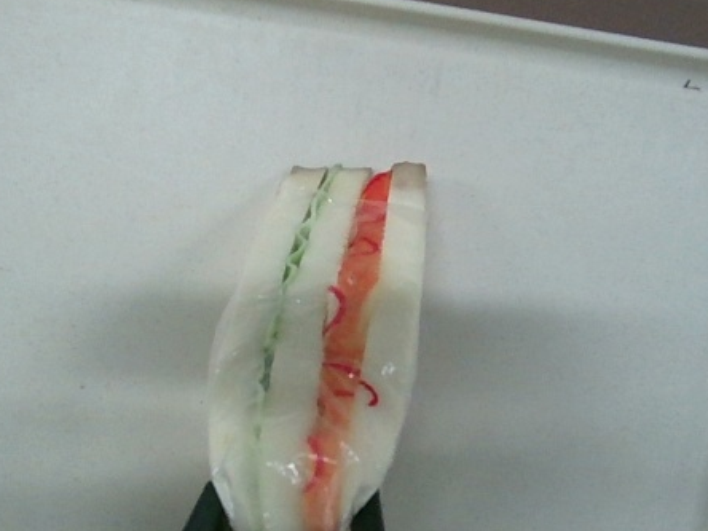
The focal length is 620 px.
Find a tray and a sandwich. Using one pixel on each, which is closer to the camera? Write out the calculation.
Tray: at (592, 243), depth ≈ 21.9 cm
Sandwich: at (319, 356), depth ≈ 14.2 cm
Depths: 14.2 < 21.9
Closer to the camera: sandwich
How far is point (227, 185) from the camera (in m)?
0.20
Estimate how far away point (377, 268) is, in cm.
15.3
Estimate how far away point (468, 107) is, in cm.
20.7
